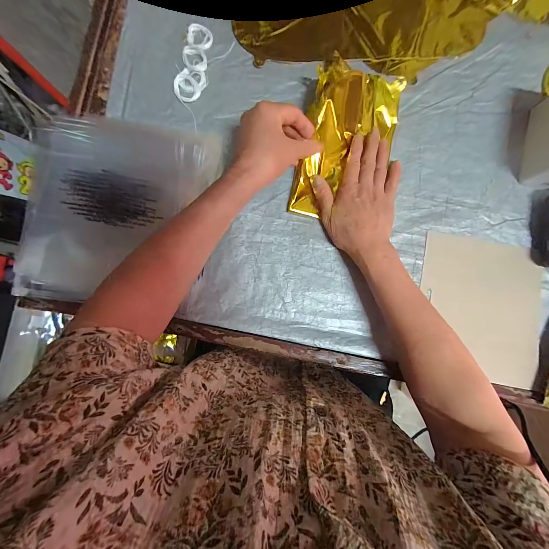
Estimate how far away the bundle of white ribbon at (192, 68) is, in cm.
39.0
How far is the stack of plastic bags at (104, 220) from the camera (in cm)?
36.1
